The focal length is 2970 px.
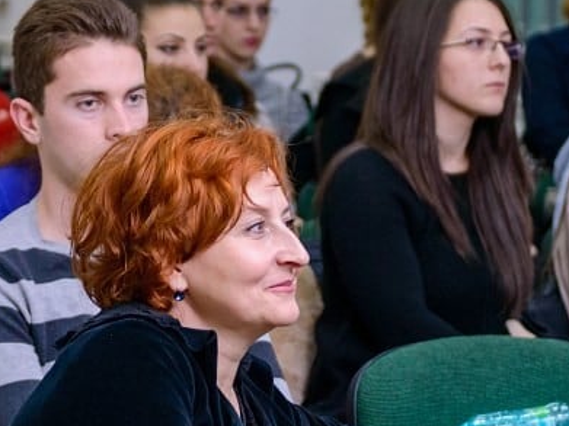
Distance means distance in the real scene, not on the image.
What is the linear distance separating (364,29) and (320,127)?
2.31 metres

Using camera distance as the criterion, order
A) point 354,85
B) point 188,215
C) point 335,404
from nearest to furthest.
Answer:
point 188,215, point 335,404, point 354,85

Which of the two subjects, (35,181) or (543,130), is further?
(543,130)

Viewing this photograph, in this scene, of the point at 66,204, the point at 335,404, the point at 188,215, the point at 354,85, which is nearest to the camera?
the point at 188,215

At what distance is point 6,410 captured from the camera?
3638 millimetres

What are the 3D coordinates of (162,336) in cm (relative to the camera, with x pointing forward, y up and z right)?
(280, -12, -12)

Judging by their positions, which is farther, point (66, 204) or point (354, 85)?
point (354, 85)

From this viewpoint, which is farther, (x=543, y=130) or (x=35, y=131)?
(x=543, y=130)

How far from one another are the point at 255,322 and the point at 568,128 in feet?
18.9

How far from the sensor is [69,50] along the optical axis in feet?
13.6

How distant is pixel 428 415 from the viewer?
419cm

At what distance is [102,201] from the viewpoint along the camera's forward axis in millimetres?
3007

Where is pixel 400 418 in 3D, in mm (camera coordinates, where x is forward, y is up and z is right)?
(4149, -286, 162)

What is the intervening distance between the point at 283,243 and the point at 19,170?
5.47 ft

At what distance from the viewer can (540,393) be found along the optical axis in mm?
4328

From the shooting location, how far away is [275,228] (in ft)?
9.95

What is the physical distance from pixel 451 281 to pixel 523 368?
1004 mm

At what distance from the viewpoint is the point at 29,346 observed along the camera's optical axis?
12.4 feet

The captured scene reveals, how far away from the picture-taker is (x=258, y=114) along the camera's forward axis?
26.5ft

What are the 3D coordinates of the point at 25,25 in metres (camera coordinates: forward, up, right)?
(4.26, 0.27, -0.37)

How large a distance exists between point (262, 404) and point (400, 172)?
2.22m

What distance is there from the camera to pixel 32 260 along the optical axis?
390 centimetres

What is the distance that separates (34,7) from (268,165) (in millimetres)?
1303
